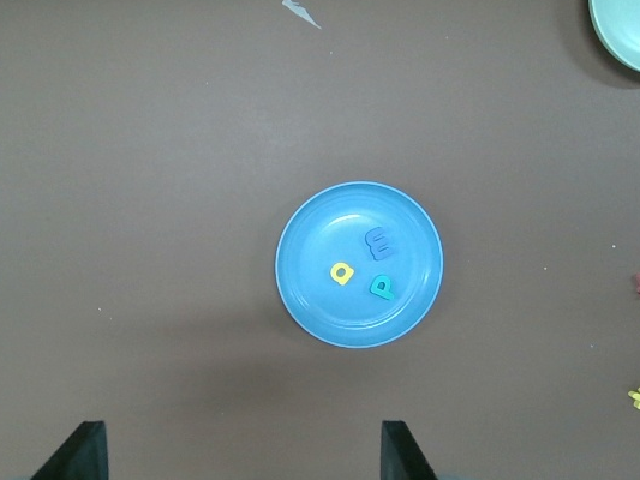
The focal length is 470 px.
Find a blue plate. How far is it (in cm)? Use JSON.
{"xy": [360, 247], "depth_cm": 56.2}
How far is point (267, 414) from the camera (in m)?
0.590
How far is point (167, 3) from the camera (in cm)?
53.8
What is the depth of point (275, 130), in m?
0.554
